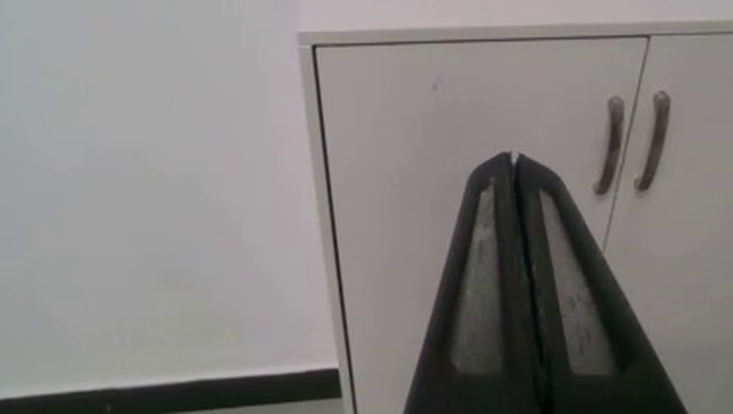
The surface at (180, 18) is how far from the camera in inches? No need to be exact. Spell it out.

twenty-seven inches

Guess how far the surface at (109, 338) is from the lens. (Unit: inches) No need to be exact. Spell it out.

thirty-nine inches

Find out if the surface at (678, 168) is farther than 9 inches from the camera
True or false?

true

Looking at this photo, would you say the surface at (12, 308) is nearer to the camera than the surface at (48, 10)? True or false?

false

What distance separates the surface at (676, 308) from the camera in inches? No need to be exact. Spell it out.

twenty-four inches

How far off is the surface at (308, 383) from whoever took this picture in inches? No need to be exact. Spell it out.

forty-one inches

